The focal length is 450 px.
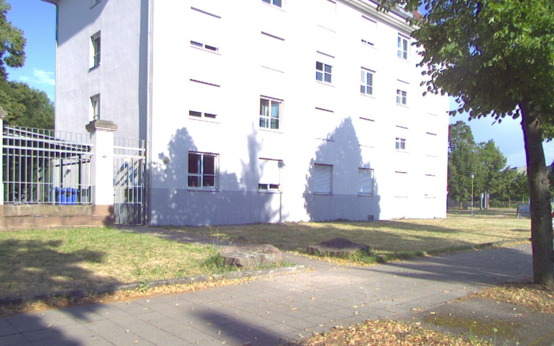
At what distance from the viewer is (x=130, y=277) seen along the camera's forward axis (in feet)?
22.8

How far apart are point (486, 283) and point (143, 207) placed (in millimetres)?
12171

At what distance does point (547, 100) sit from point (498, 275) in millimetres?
3079

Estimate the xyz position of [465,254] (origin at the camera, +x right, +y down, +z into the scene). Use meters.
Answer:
(4.69, 2.00, 11.71)

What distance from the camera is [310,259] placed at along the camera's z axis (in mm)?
9926

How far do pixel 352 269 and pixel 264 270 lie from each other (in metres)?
1.93

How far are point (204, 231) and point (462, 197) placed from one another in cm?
5721

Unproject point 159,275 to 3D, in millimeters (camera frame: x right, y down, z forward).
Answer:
(-1940, 1614, 7201)

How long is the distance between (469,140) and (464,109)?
63307 mm

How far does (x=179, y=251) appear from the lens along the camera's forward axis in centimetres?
957

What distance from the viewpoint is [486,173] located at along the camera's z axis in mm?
66082

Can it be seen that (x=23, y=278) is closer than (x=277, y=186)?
Yes

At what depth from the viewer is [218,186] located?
1844cm

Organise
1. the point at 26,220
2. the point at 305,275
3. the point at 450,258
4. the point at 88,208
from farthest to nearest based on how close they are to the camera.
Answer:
the point at 88,208 → the point at 26,220 → the point at 450,258 → the point at 305,275

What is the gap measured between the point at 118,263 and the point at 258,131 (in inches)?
498

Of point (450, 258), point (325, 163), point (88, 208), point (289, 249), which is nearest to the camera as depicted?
point (450, 258)

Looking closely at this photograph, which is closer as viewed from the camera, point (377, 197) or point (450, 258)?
point (450, 258)

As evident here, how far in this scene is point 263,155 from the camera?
66.1 feet

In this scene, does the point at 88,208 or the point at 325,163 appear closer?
the point at 88,208

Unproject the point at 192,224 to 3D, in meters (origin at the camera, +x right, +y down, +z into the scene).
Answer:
(-3.29, 1.93, 17.23)

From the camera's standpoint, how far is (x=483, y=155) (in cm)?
7671

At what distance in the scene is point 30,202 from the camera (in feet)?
46.0

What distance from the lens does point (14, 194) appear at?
14896 millimetres
